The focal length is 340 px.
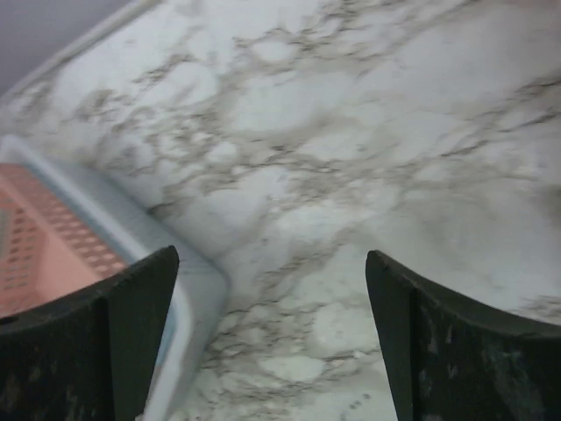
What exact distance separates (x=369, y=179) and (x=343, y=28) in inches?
5.10

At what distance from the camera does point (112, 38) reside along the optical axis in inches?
17.46

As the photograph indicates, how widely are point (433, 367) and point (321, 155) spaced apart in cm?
24.2

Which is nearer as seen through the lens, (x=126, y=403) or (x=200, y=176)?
(x=126, y=403)

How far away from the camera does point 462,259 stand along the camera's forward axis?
0.835ft

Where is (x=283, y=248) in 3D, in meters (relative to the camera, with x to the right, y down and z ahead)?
(0.000, 0.034, 0.333)

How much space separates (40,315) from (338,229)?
0.247 metres

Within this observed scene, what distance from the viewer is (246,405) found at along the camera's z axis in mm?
371

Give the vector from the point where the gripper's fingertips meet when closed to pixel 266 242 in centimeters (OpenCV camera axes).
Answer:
(-1.1, 1.0, 19.4)

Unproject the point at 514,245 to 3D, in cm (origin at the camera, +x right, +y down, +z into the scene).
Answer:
(16.2, 2.2, 23.7)

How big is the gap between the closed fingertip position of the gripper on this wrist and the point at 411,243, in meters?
0.164

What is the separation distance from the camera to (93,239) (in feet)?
1.022

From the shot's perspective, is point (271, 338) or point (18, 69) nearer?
point (271, 338)

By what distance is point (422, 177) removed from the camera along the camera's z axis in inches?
10.44

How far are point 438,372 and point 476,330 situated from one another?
0.069ft

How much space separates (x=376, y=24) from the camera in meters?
0.274

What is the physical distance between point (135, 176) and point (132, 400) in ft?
1.230

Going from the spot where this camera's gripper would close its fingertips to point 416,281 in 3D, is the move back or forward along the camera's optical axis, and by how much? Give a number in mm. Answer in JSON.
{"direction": "back", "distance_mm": 47}

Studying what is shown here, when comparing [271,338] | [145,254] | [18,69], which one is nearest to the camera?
[145,254]

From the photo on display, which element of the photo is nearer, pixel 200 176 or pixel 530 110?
pixel 530 110

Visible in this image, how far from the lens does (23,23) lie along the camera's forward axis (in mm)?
440

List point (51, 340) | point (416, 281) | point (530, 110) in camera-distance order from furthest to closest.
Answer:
point (530, 110) > point (416, 281) > point (51, 340)

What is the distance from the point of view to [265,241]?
34.4cm

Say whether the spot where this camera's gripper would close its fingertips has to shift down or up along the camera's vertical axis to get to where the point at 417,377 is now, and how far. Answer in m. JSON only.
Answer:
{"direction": "down", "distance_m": 0.024}

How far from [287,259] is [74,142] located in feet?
1.276

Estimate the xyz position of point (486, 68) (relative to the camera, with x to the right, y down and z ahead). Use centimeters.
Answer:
(14.2, -10.1, 23.8)

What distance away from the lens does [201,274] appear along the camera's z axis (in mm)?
326
